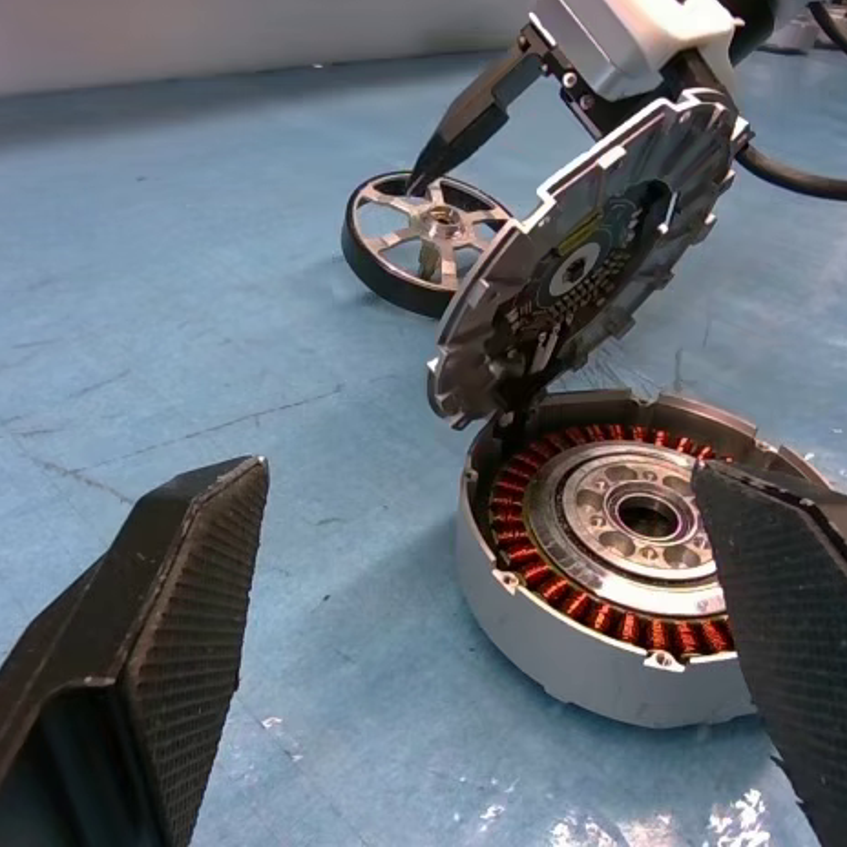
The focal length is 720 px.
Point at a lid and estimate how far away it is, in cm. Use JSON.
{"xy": [559, 282], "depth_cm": 16.9}
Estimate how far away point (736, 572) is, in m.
0.094
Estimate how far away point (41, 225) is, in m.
0.380
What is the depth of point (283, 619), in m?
0.187
